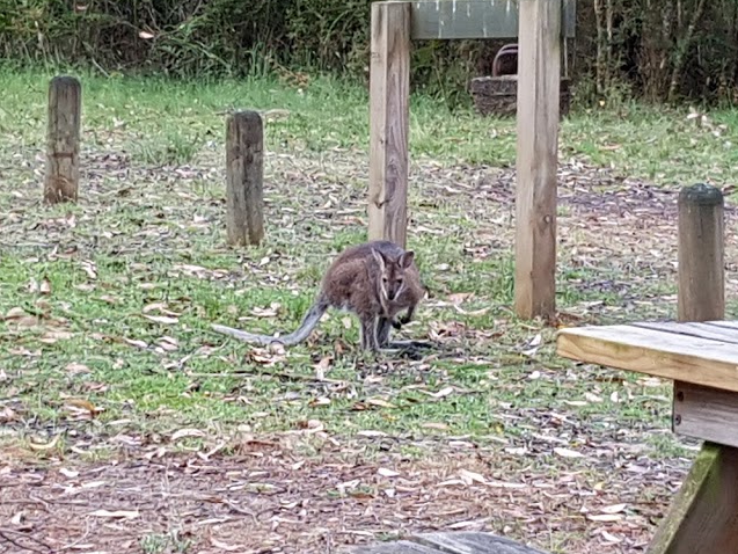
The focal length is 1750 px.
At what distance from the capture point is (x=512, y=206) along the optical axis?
12795mm

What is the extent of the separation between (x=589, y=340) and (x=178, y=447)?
3.41 meters

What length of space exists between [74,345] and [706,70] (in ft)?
47.0

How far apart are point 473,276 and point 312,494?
4064mm

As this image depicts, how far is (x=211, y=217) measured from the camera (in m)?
11.5

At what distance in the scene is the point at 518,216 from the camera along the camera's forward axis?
28.7ft

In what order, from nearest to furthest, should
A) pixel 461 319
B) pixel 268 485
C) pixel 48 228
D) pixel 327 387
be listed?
1. pixel 268 485
2. pixel 327 387
3. pixel 461 319
4. pixel 48 228

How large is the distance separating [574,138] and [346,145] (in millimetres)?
2348

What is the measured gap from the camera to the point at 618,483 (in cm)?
622

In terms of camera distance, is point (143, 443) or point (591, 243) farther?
point (591, 243)

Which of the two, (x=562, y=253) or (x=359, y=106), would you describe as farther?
(x=359, y=106)

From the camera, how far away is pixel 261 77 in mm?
20633

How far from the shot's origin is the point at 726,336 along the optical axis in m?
3.38

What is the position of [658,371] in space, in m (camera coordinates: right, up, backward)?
(0.54, -0.18, -3.26)

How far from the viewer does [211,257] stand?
1017 centimetres

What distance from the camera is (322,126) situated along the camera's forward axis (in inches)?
643

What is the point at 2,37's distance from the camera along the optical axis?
21.5m

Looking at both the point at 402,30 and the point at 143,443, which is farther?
the point at 402,30

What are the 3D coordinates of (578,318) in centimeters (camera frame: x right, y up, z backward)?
(107, -21, -890)

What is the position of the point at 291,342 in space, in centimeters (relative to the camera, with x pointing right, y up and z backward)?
(-36, -30, -814)

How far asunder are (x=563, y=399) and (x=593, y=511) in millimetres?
1597

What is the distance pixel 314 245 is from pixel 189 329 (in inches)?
95.4

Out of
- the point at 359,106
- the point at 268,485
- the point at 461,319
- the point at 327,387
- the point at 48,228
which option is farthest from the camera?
the point at 359,106
